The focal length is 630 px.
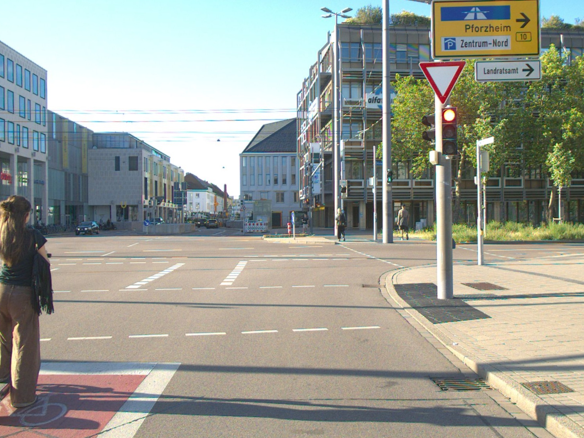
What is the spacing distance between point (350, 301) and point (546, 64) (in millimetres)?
5248

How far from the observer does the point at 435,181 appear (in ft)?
217

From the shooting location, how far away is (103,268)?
1787 centimetres

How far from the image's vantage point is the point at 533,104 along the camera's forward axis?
60.4 m

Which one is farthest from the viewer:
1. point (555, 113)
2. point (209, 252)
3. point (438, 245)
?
point (555, 113)

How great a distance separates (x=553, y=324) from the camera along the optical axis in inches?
327

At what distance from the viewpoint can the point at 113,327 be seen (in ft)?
27.9

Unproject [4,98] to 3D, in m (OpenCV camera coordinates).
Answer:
(-33.30, -13.35, 73.92)

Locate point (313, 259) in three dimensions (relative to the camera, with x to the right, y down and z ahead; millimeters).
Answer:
(703, 1261, 20536)

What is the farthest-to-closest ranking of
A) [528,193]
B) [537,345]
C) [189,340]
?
1. [528,193]
2. [189,340]
3. [537,345]

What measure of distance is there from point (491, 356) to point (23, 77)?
82895mm

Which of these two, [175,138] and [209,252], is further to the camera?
[175,138]

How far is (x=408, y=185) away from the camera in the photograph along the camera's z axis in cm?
6616

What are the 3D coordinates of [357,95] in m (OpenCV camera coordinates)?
(6.96, -12.58, 67.10)

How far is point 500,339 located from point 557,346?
0.68 metres

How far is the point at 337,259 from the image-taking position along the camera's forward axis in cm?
2048

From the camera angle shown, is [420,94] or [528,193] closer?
[420,94]

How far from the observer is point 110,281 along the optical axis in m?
14.3

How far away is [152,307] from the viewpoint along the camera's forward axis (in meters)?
10.2

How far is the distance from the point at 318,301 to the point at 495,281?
4.71 metres

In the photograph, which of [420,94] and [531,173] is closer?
[420,94]

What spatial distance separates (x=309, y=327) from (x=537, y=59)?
20.4ft

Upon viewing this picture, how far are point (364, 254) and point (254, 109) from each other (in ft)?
45.5
